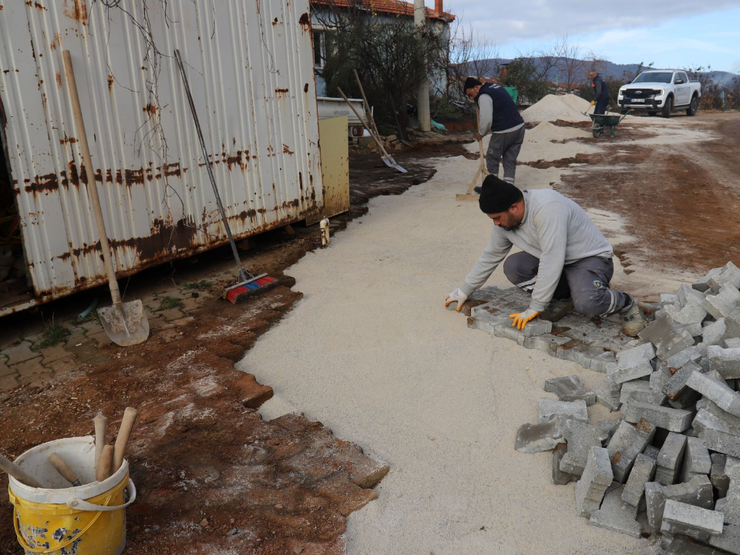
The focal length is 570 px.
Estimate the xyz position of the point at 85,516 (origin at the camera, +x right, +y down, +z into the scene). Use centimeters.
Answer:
(-109, 92, 227)

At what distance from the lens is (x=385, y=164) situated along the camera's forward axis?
499 inches

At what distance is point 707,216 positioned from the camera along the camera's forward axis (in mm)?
7800

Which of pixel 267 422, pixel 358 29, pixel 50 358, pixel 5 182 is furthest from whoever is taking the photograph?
pixel 358 29

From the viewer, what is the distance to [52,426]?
3.51 m

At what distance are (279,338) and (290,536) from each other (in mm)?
2214

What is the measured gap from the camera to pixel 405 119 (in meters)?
16.6

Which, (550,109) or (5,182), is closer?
(5,182)

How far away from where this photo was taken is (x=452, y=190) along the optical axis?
988 centimetres

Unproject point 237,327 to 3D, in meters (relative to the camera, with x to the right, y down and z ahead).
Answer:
(-1.09, 0.42, 4.80)

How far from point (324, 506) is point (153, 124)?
3989 mm

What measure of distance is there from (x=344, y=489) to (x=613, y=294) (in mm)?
2609

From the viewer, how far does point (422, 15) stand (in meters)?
16.2

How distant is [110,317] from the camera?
4545mm

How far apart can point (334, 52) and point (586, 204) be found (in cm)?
953

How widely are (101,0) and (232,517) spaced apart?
4.23m

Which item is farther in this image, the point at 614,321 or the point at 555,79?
the point at 555,79

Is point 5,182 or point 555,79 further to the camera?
point 555,79

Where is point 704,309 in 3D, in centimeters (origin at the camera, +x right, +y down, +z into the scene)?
(235, 22, 386)

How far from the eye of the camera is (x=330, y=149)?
25.4 ft

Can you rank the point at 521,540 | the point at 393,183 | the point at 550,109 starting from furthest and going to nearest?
1. the point at 550,109
2. the point at 393,183
3. the point at 521,540

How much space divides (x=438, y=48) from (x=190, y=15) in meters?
12.4

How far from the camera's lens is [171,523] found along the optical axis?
8.69ft
